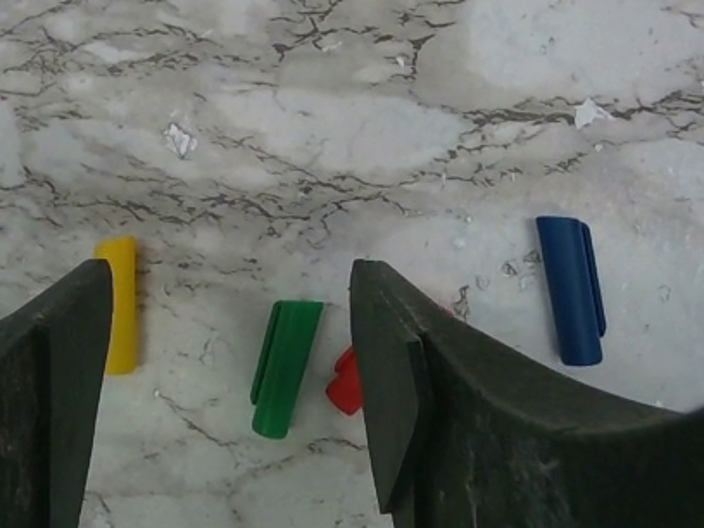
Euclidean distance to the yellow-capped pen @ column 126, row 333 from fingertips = 7.1 cm
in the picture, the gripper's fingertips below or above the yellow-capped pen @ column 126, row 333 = above
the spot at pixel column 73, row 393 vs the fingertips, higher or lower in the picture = lower
